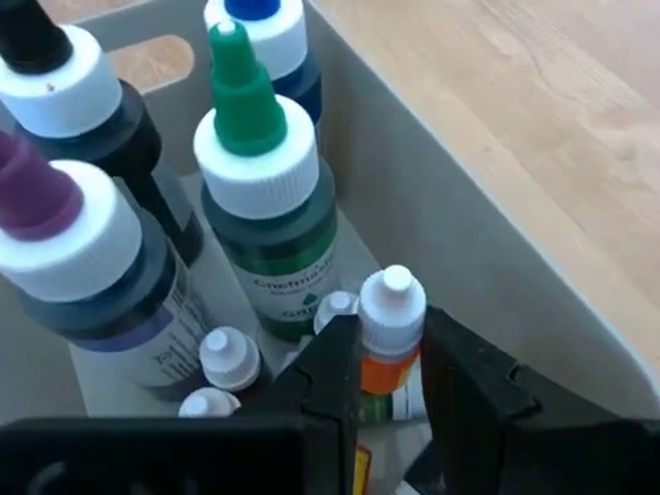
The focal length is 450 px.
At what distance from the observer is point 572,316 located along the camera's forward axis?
10.2 centimetres

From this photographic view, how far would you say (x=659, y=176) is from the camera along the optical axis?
0.212 m

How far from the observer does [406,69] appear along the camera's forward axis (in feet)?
0.830

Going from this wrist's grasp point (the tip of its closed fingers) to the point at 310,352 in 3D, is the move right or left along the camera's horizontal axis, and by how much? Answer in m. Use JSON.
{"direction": "left", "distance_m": 0.018}

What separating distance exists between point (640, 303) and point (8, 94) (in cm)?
22.6

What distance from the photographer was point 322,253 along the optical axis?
126mm

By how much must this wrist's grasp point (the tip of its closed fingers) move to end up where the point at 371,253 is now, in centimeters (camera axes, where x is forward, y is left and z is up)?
(8.5, -0.4, 1.6)

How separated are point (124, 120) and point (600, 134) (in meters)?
0.223

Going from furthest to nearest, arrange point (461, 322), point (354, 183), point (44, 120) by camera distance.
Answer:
point (354, 183) > point (461, 322) > point (44, 120)

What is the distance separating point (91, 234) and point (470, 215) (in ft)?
0.305

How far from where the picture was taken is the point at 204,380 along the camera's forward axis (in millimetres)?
158

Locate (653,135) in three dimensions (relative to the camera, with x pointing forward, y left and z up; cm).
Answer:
(22.5, -16.9, 5.9)

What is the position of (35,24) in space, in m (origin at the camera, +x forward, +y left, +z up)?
(0.105, 0.068, 0.052)

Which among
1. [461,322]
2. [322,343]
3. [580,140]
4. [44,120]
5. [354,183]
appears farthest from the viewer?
[580,140]

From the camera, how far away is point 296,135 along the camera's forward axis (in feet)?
0.325

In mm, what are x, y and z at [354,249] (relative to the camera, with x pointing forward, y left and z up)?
(195, -11, -1)

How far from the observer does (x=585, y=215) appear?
0.661ft

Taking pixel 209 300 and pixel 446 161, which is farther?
pixel 209 300

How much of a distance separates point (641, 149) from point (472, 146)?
3.42 inches

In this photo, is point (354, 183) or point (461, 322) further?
point (354, 183)

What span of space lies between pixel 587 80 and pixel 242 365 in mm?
244

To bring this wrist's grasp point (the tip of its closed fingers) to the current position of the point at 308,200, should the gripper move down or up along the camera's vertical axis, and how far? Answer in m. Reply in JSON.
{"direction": "up", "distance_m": 0.031}

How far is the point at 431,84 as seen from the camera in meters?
0.247

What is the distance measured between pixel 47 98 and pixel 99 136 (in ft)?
0.053

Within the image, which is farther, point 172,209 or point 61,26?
point 172,209

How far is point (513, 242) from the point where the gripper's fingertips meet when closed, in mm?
38

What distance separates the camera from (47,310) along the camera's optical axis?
100 millimetres
